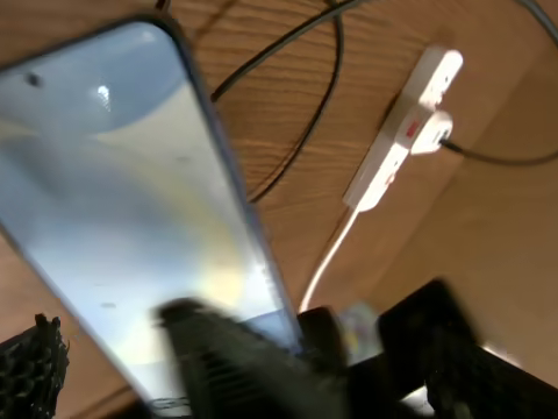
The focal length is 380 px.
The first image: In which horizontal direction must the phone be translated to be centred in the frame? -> Right
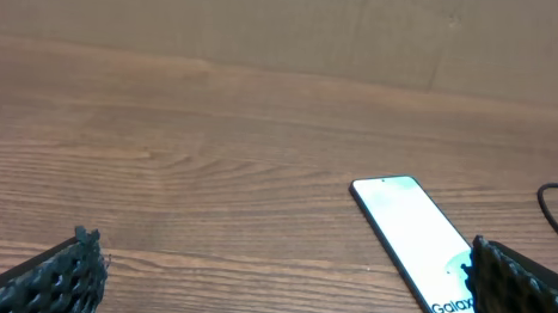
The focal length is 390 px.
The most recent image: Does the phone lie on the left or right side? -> Right
